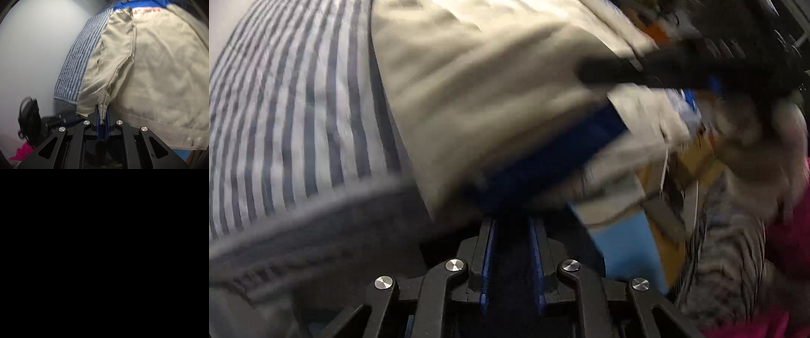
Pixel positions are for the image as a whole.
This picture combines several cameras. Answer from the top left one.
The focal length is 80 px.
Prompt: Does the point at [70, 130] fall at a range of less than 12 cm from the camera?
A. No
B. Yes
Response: B

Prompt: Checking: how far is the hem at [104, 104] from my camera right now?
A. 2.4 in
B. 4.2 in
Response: B

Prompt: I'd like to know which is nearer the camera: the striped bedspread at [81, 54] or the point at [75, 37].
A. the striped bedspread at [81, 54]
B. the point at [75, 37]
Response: A

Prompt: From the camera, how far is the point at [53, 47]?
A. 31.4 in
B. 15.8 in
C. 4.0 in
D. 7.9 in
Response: B

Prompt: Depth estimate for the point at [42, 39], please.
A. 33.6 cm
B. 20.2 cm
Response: A

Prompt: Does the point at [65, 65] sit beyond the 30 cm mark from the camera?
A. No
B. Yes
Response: B

